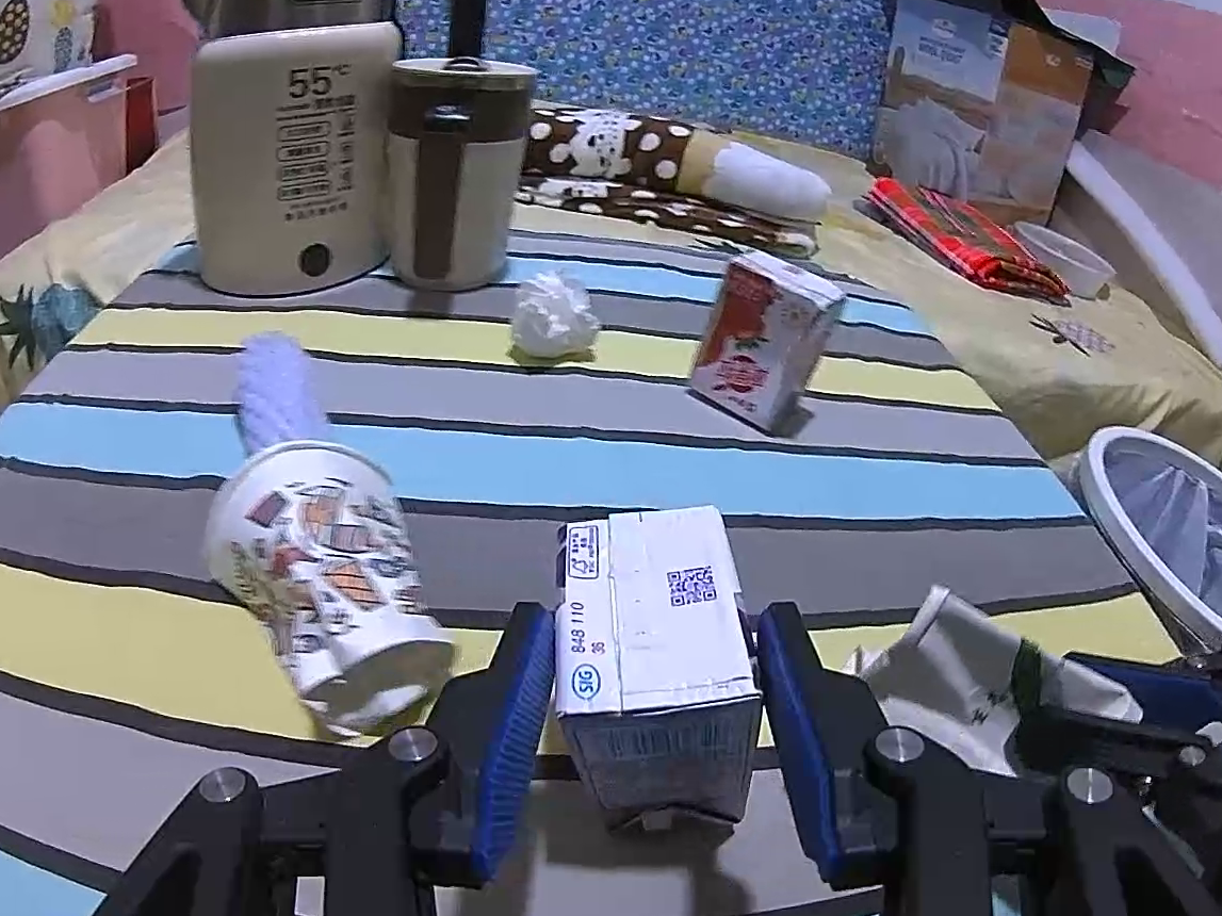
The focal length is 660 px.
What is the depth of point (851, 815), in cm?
6.7
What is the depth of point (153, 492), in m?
0.20
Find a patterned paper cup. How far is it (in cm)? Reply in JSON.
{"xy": [316, 567], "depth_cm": 15.3}
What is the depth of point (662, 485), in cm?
27.1
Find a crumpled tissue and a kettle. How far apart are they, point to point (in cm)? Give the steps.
Crumpled tissue: at (551, 316), depth: about 31.3 cm
Kettle: at (295, 130), depth: about 28.8 cm
Difference across the image: about 18.3 cm
Depth difference = 31.3 - 28.8 = 2.5 cm
Total distance = sqrt(difference across the image^2 + depth difference^2) = sqrt(18.3^2 + 2.5^2) = 18.5 cm
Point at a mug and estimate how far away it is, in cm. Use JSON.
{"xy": [455, 173], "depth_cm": 29.8}
